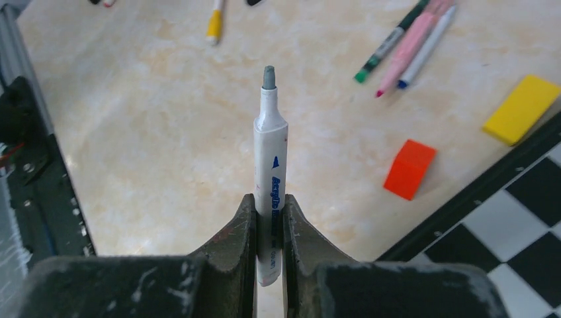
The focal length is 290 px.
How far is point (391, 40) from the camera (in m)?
0.259
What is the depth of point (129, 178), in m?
0.366
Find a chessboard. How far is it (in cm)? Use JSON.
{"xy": [493, 230], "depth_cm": 19.8}
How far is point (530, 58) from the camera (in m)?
0.225
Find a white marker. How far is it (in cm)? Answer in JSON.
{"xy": [269, 124], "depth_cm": 9.8}
